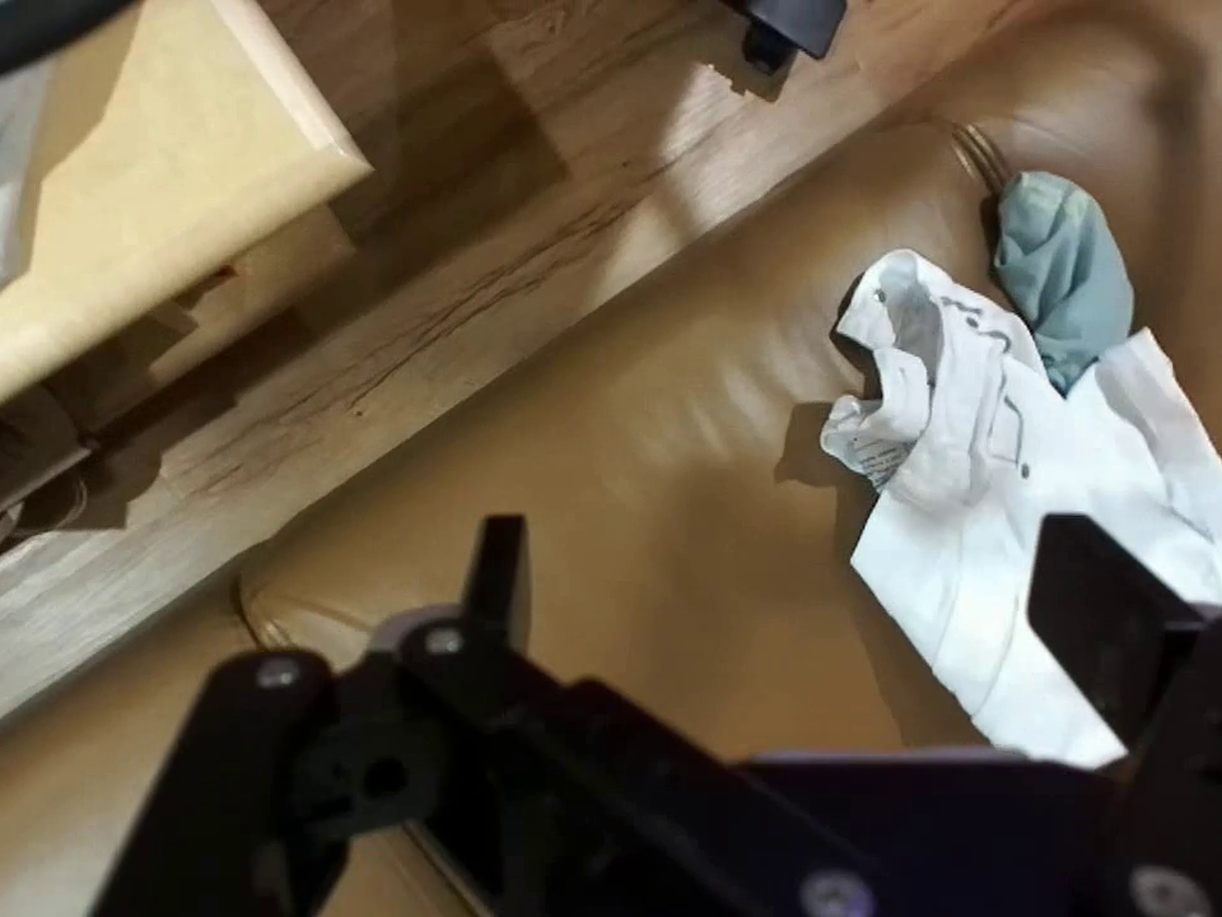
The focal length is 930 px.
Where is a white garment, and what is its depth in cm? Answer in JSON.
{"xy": [988, 454], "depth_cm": 58.3}
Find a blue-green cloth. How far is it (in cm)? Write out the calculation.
Pixel: (1060, 269)
Endpoints: (1016, 179), (1104, 350)
Size in the image = √((1104 - 1016)² + (350 - 179)²) = 192 px
Real size ≈ 13.6 cm
Depth = focal length × real size / size in the image = 930 × 13.6 / 192 = 65.9 cm
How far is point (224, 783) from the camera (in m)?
0.090
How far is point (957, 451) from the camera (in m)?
0.573
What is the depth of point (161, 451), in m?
0.941
